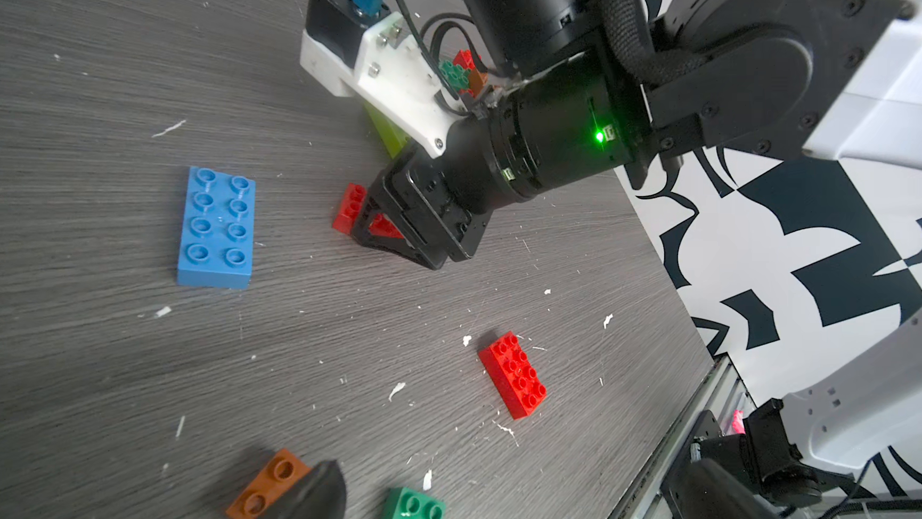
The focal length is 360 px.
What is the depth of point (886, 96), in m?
0.147
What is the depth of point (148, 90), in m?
0.229
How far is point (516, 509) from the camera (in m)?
0.278
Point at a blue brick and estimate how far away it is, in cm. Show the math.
Location: (216, 247)
Opposite edges: (213, 286), (220, 172)
Span in the image = √((220 - 213)² + (286 - 172)²) = 114 px
Real span ≈ 6.7 cm
Depth = focal length × real span / span in the image = 360 × 6.7 / 114 = 21.2 cm
